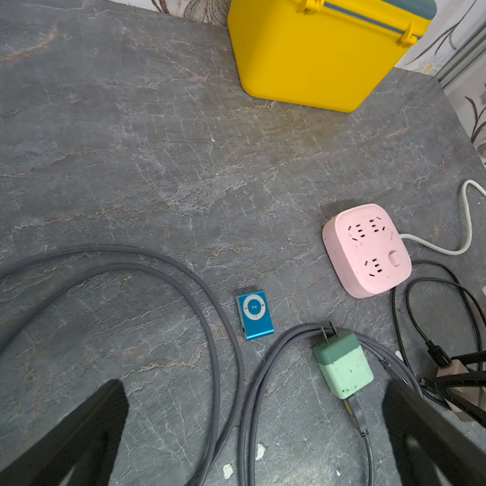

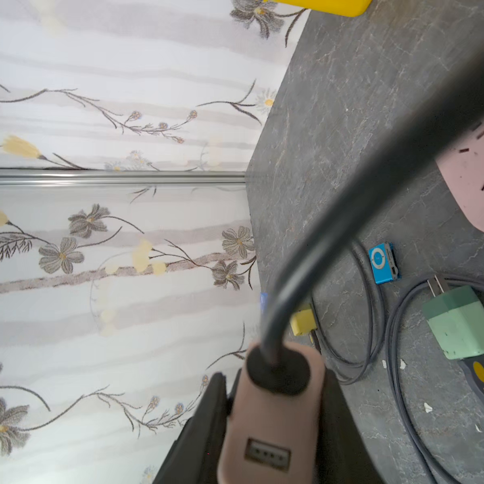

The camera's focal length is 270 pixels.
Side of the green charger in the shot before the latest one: right.
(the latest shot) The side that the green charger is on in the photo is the right.
